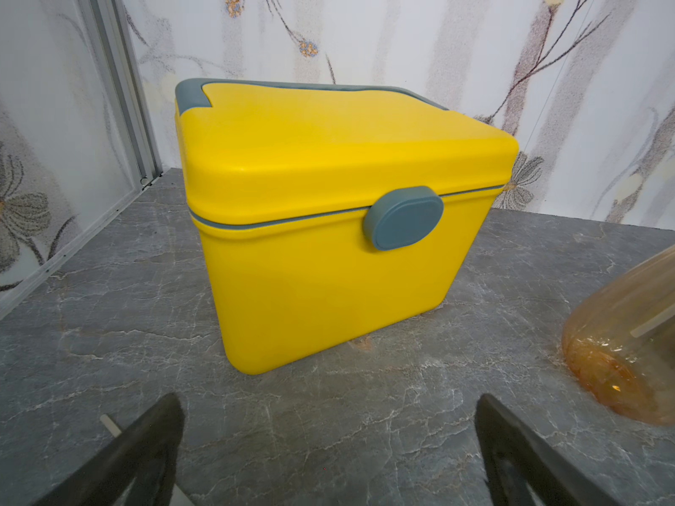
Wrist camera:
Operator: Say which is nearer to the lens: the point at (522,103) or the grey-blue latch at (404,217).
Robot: grey-blue latch at (404,217)
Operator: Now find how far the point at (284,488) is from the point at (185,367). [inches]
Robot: 3.8
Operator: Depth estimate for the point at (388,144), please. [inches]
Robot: 5.3
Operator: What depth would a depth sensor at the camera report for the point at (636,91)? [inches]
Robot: 15.7
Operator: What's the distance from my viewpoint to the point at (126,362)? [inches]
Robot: 7.4
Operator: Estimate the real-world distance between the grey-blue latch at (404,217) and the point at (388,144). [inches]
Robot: 1.4
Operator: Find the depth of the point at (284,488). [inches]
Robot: 6.0
